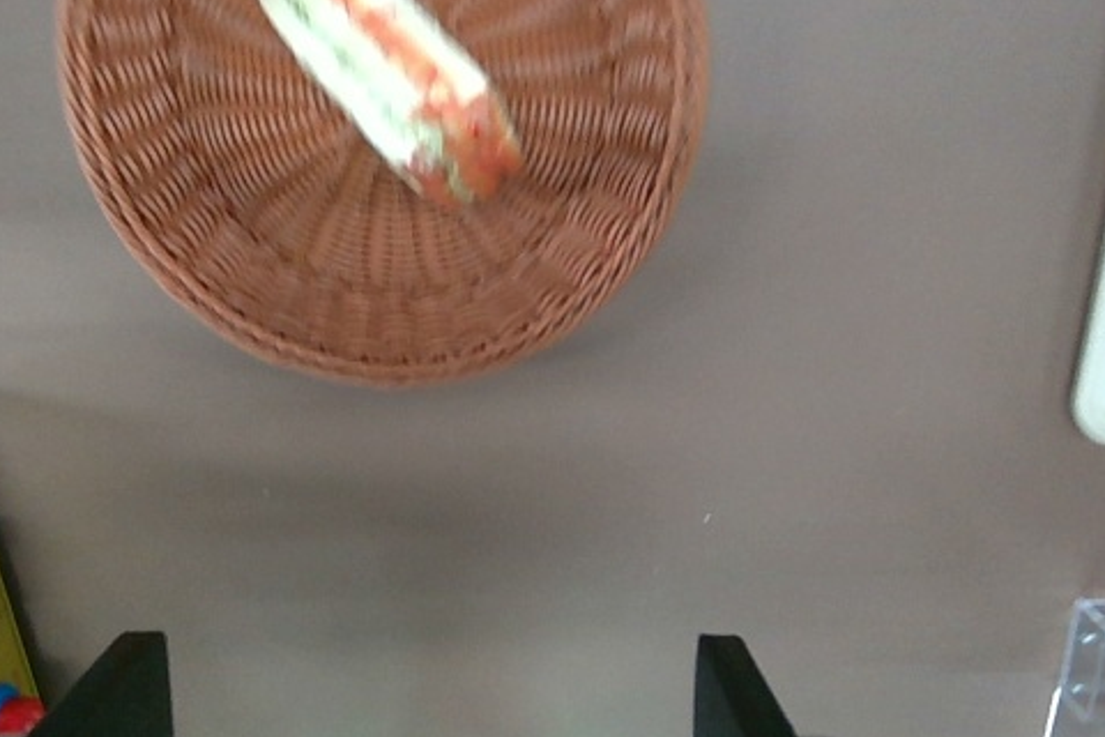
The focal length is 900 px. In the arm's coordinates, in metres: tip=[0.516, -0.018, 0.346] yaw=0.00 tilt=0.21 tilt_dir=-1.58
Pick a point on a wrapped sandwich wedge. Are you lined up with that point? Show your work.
Wrapped sandwich wedge: pixel (390, 56)
Where the gripper would land: (479, 230)
Error right in the image ≈ -0.033 m
Error up in the image ≈ 0.093 m
Image right, in the arm's axes = (cos(yaw), sin(yaw)) = (cos(0.00), sin(0.00)) = (1.000, 0.000)
Image up, in the arm's axes = (-sin(yaw), cos(yaw)) = (0.000, 1.000)
Move = error right * image right + error up * image up = -0.033 * (1.000, 0.000) + 0.093 * (0.000, 1.000) = (-0.033, 0.093) m
Target = tip + move = (0.516, -0.018) + (-0.033, 0.093) = (0.483, 0.075) m
Length of the move = sqrt((-0.033)^2 + 0.093^2) = 0.099 m
Lined up (within 0.02 m)? 0.099 >= 0.02, so no
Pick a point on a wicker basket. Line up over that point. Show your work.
Wicker basket: pixel (180, 238)
Where the gripper would land: (479, 230)
Error right in the image ≈ -0.150 m
Error up in the image ≈ 0.005 m
Image right, in the arm's axes = (cos(yaw), sin(yaw)) = (cos(0.00), sin(0.00)) = (1.000, 0.000)
Image up, in the arm's axes = (-sin(yaw), cos(yaw)) = (0.000, 1.000)
Move = error right * image right + error up * image up = -0.150 * (1.000, 0.000) + 0.005 * (0.000, 1.000) = (-0.150, 0.005) m
Target = tip + move = (0.516, -0.018) + (-0.150, 0.005) = (0.366, -0.013) m
Length of the move = sqrt((-0.150)^2 + 0.005^2) = 0.150 m
Lined up before the move (within 0.02 m)? 0.150 >= 0.02, so no
